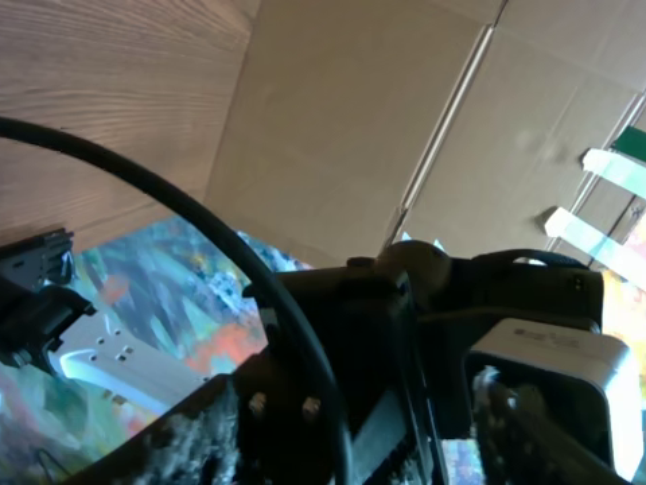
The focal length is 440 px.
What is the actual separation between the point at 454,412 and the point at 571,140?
0.809 m

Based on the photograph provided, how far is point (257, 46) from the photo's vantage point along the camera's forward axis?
91.7 cm

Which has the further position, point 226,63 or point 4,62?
point 226,63

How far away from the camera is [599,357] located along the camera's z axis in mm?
113

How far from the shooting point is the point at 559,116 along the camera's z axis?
799 mm

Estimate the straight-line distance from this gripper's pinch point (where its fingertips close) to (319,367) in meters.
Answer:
0.036

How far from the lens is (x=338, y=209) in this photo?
0.973 m

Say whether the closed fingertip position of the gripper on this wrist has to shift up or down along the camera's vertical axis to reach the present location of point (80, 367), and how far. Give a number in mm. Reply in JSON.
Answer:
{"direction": "down", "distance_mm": 92}

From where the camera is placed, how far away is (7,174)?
54.1 cm

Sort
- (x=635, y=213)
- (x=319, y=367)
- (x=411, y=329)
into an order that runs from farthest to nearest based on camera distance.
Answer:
(x=635, y=213)
(x=411, y=329)
(x=319, y=367)

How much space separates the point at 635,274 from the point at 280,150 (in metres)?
0.798

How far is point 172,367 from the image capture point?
48.8cm

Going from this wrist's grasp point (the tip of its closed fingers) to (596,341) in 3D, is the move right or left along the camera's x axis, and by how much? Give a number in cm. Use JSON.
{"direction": "right", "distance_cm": 7.2}

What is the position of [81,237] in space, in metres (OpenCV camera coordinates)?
(-0.373, -0.007, 0.711)

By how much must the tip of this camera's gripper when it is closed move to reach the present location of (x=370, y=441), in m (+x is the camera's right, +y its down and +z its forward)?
(0.006, 0.024, 0.032)

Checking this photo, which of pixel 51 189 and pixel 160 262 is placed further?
pixel 160 262

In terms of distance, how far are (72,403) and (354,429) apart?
1.468 meters

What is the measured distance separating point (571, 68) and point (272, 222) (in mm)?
689

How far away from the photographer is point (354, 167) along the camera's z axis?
0.935m

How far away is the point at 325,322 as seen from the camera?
0.485 feet

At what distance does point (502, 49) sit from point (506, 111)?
11.4cm

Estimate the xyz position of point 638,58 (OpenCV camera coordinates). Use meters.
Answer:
(0.570, -0.333, 0.735)

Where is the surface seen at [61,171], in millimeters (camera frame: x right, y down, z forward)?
(-347, -94, 613)

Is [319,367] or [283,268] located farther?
[283,268]

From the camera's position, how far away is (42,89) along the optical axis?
1.743 feet

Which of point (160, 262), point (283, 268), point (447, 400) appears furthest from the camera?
point (160, 262)

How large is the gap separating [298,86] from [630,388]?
2.928 ft
